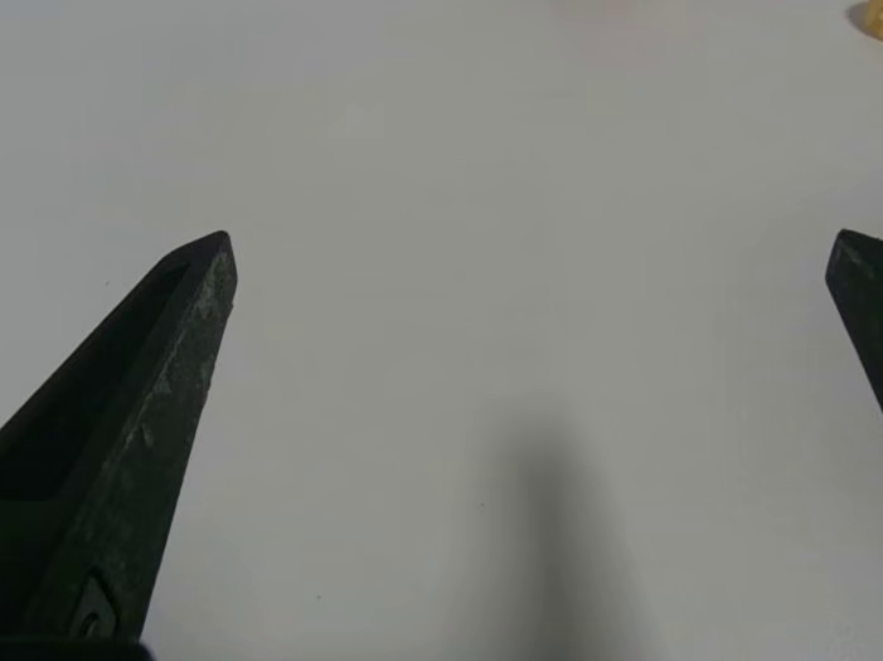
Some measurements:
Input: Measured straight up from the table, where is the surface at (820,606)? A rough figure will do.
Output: 0.00 meters
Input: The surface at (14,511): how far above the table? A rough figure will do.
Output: 0.11 meters
